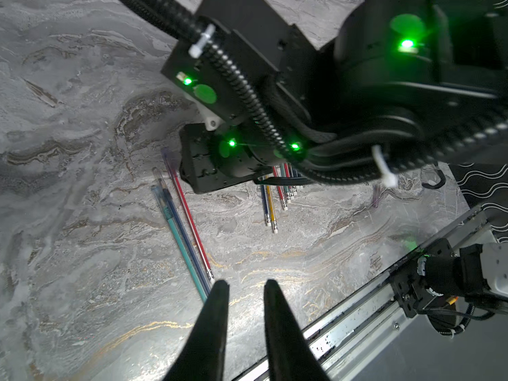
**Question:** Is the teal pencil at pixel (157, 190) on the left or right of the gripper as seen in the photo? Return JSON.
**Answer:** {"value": "left"}

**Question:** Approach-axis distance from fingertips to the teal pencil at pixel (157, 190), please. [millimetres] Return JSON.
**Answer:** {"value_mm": 212}

